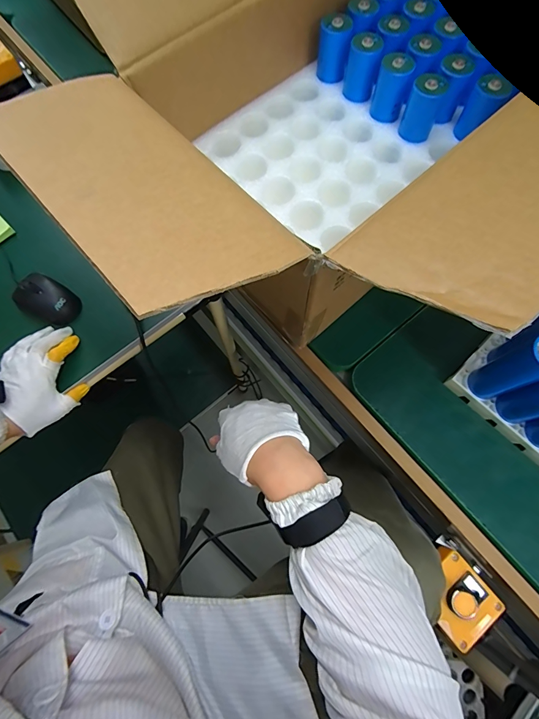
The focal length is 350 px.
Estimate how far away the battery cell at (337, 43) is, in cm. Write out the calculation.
Edges: (337, 12), (332, 83)
Actual span ≈ 9.4 cm
Span in the image = √((337 − 332)² + (83 − 12)²) = 71 px
Distance from the camera = focal length × actual span ÷ span in the image = 350 × 9.4 ÷ 71 = 46.3 cm
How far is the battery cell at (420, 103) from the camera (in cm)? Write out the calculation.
Edges: (436, 73), (408, 142)
Actual span ≈ 9.1 cm
Span in the image = √((436 − 408)² + (142 − 73)²) = 74 px
Distance from the camera = focal length × actual span ÷ span in the image = 350 × 9.1 ÷ 74 = 43.0 cm
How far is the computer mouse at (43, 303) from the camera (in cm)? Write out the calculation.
Edges: (17, 284), (79, 316)
Actual span ≈ 11.2 cm
Span in the image = √((79 − 17)² + (316 − 284)²) = 70 px
Distance from the camera = focal length × actual span ÷ span in the image = 350 × 11.2 ÷ 70 = 56.0 cm
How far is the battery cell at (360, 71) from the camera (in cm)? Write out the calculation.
Edges: (370, 32), (355, 102)
Actual span ≈ 9.5 cm
Span in the image = √((370 − 355)² + (102 − 32)²) = 72 px
Distance from the camera = focal length × actual span ÷ span in the image = 350 × 9.5 ÷ 72 = 46.2 cm
